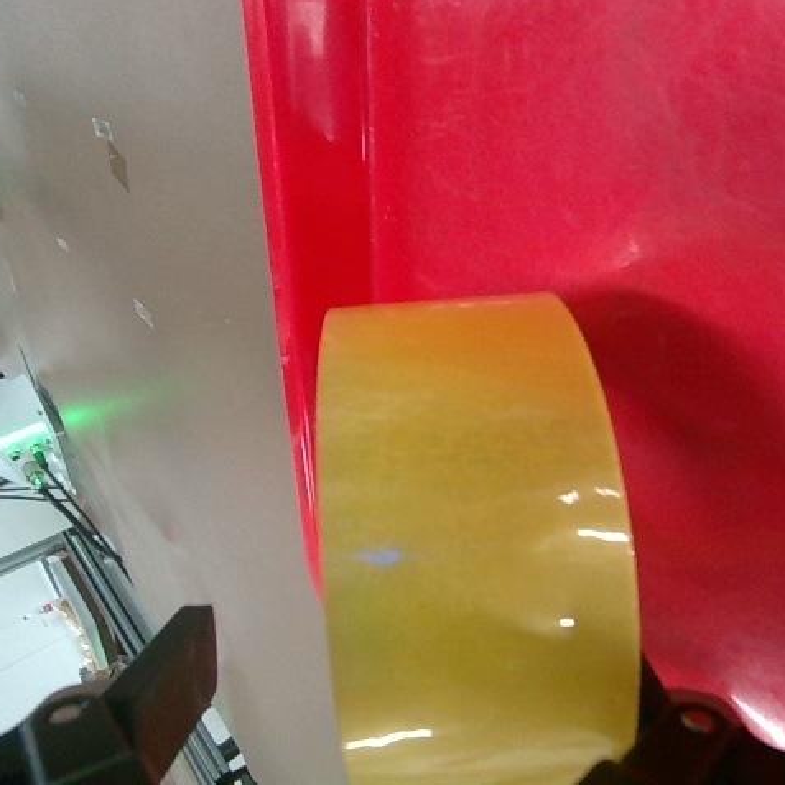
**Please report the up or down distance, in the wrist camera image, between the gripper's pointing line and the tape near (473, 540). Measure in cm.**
up by 4

